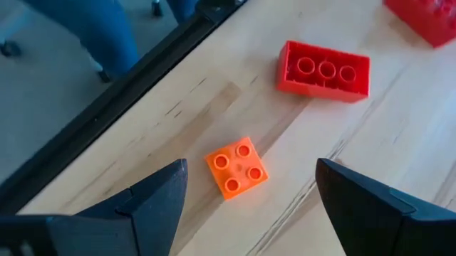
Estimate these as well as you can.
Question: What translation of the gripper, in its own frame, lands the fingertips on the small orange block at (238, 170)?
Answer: 0.7 cm left, 2.1 cm down, 3.3 cm forward.

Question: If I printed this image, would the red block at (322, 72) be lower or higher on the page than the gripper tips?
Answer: Higher.

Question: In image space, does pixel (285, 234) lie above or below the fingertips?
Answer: Below.

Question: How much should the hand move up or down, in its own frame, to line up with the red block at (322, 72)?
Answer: 3.5 cm up.

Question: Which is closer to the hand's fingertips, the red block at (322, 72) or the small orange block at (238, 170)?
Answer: The small orange block.

